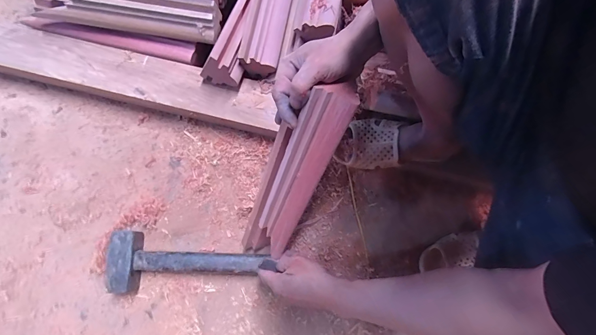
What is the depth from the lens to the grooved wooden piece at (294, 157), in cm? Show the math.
Edges: (339, 83), (252, 250)
Real span across the view ≈ 29.7 cm
Span in the image = sqrt((339 - 252)^2 + (250 - 83)^2) = 188 px
Focal length ≈ 300 px
Distance = focal length * real span / span in the image = 300 * 29.7 / 188 = 47.4 cm
